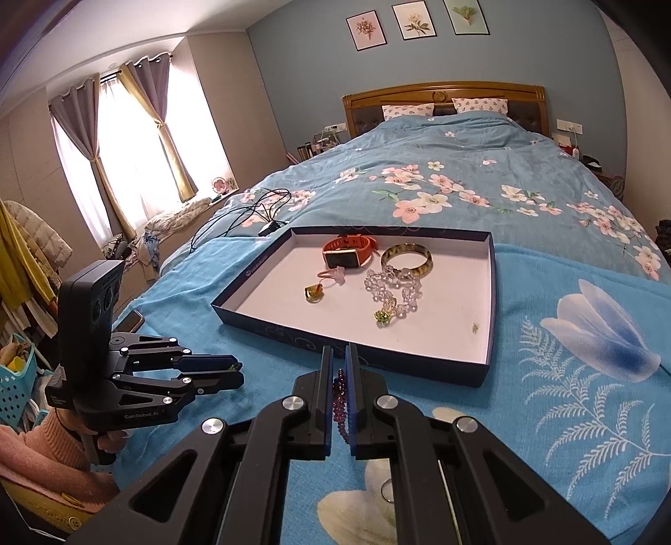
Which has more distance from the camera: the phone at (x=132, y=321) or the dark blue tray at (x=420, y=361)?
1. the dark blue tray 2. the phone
2
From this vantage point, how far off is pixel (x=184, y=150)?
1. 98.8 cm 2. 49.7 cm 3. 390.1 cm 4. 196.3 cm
4
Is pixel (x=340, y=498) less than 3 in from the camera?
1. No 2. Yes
1
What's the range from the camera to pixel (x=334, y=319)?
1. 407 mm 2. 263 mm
2
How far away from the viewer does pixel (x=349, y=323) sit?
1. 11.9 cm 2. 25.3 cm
2
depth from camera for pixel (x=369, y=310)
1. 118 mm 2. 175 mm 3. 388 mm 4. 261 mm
4
